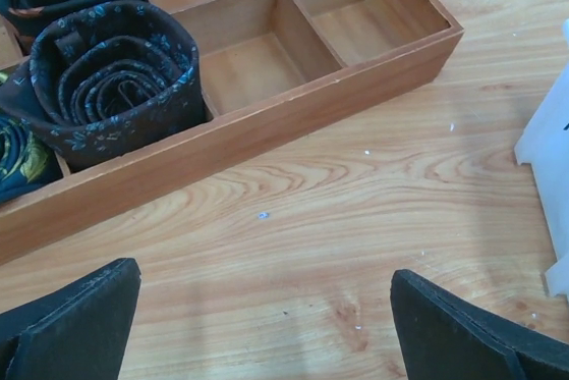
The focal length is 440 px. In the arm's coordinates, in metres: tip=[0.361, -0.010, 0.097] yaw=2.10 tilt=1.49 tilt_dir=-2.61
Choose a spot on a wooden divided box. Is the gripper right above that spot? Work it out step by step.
Wooden divided box: pixel (321, 42)
Where the gripper would land: (274, 356)
Error right in the image: about 0.030 m
Error up in the image: about 0.175 m
Image right, in the arm's axes = (cos(yaw), sin(yaw)) = (cos(2.10), sin(2.10)) = (-0.505, 0.863)
Image up, in the arm's axes = (-sin(yaw), cos(yaw)) = (-0.863, -0.505)
Move = error right * image right + error up * image up = 0.030 * (-0.505, 0.863) + 0.175 * (-0.863, -0.505) = (-0.166, -0.062) m
Goal = tip + move = (0.361, -0.010) + (-0.166, -0.062) = (0.195, -0.072) m
Distance to move = sqrt((-0.166)^2 + (-0.062)^2) = 0.177 m
Lined up (within 0.02 m)? 0.177 >= 0.02, so no
